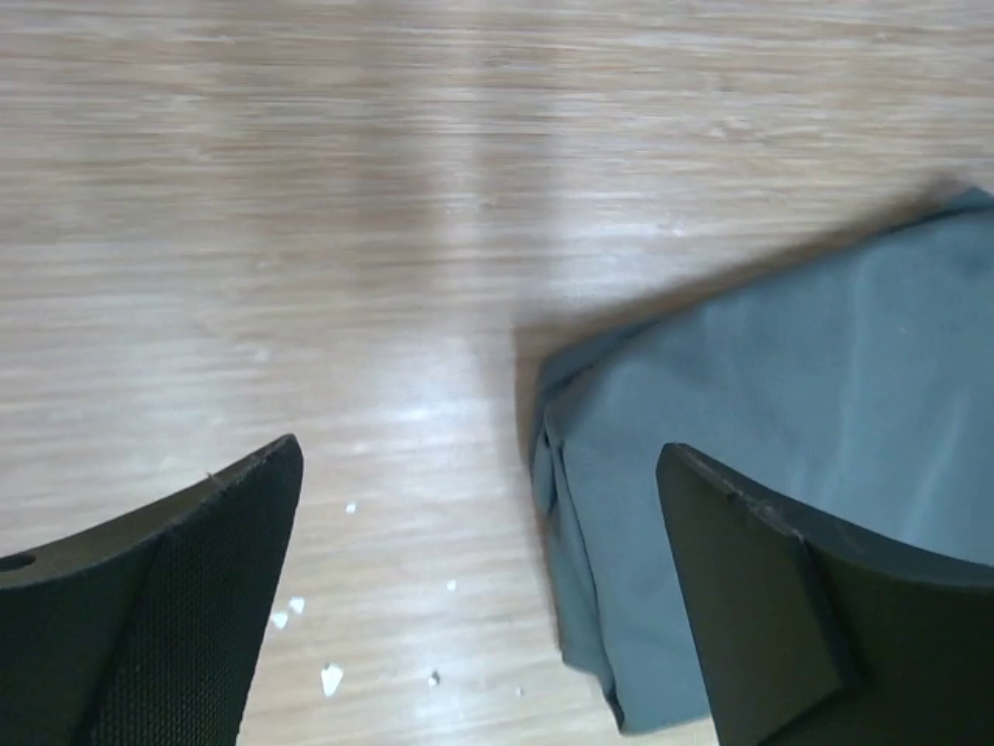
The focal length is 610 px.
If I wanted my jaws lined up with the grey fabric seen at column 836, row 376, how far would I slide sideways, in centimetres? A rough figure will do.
Looks like 14 cm right.
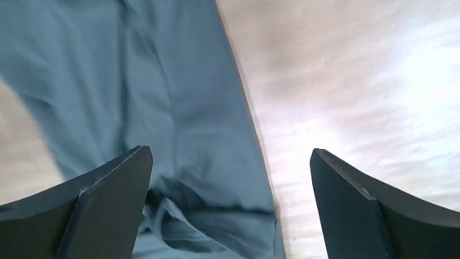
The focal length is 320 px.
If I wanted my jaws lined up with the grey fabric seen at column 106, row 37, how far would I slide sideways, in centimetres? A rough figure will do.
Looks like 10 cm left.
